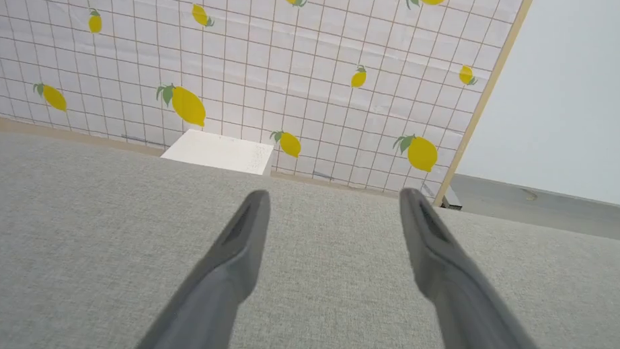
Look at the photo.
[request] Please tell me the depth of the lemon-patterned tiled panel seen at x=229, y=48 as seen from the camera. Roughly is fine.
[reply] 30 inches.
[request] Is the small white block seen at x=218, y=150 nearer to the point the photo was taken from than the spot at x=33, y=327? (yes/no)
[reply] No.
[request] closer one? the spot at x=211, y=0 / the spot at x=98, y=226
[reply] The spot at x=98, y=226.
